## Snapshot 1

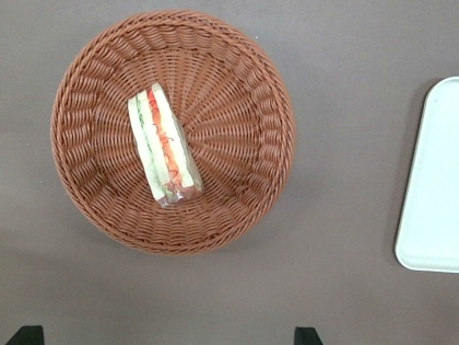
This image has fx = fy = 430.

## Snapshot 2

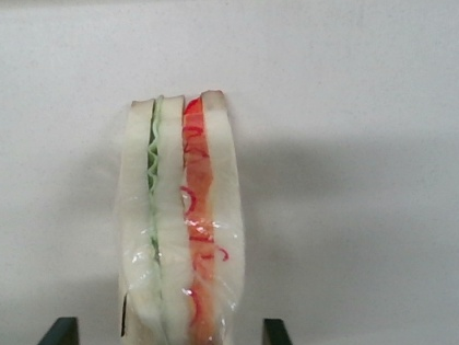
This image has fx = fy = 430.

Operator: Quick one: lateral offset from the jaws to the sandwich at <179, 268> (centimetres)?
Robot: About 0.3 cm to the right.
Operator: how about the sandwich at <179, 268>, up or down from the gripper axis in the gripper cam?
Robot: It has to go up to point at the sandwich at <179, 268>.
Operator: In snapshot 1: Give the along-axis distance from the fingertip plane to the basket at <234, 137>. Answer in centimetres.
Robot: Estimated 40.1 cm.
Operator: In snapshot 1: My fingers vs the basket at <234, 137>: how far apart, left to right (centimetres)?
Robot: Roughly 5.4 cm to the right for the basket at <234, 137>.
